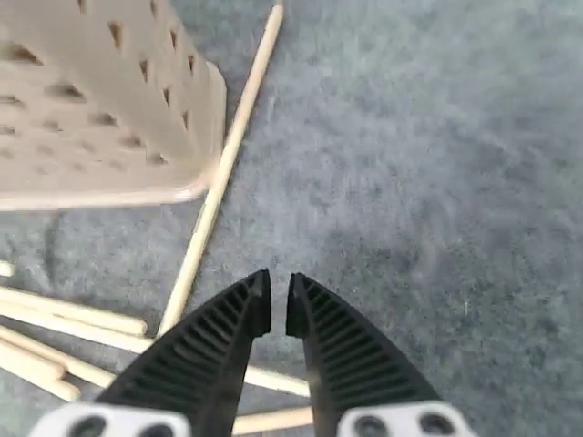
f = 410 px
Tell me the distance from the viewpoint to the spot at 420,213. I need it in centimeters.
Approximately 17.9 centimeters.
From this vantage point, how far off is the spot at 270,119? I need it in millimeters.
That's 209 millimeters.
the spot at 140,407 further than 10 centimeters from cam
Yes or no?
No.
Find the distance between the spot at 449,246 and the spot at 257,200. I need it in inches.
They're about 3.5 inches apart.
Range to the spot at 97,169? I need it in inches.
Close to 7.1 inches.
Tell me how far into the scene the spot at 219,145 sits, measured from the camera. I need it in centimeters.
The spot at 219,145 sits about 20.3 centimeters away.
